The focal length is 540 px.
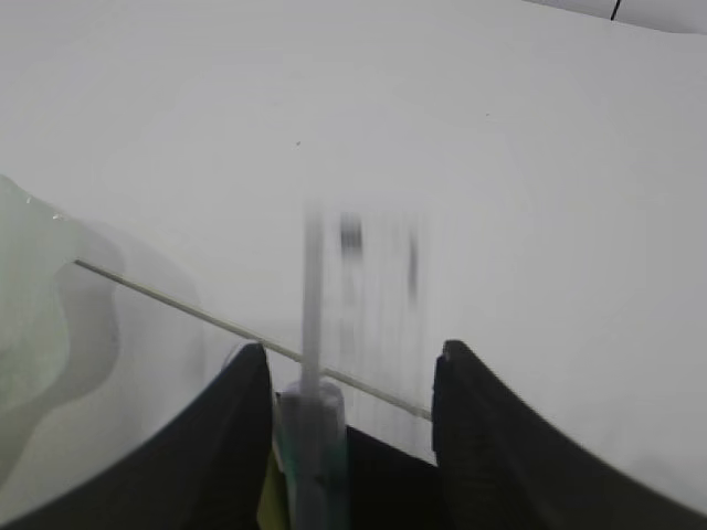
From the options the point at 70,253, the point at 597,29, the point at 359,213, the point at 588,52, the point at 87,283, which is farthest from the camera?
the point at 597,29

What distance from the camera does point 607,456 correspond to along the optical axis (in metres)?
0.243

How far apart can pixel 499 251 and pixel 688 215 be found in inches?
5.66

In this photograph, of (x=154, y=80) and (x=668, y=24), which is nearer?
(x=154, y=80)

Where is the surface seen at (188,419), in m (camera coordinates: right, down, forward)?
(-0.026, 0.027, 0.086)

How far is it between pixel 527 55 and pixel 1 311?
19.35 inches

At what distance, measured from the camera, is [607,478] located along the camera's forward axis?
2.73 inches

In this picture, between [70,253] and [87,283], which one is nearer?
[70,253]

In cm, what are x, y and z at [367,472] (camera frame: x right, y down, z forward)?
(0.3, 5.7, 13.6)

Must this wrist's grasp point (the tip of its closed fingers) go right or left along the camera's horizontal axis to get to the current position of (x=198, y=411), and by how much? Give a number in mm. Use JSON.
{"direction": "left", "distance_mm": 24}

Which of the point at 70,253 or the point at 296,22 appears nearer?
the point at 70,253

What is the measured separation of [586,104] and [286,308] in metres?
0.340

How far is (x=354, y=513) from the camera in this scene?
13.5cm

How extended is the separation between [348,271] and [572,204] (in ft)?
0.554

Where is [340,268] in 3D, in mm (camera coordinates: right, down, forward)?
(-9, 14, 318)

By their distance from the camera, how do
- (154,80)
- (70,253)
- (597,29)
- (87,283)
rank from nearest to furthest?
(70,253) → (87,283) → (154,80) → (597,29)

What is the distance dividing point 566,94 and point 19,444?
47.4 cm

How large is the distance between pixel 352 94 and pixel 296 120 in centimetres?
6.5

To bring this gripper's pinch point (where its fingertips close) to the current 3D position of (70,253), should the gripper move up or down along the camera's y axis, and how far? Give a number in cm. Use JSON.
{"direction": "up", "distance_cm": 2.1}

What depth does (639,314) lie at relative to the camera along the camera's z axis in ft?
0.999

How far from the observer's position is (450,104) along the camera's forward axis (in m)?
0.466

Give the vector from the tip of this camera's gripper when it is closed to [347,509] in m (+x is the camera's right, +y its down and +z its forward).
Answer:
(-0.001, 0.040, 0.013)

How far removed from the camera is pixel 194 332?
280 millimetres

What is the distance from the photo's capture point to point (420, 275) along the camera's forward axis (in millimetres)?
318

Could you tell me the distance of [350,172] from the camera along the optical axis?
1.268 ft

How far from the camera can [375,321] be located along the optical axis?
0.291 meters

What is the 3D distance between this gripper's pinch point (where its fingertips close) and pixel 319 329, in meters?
0.167
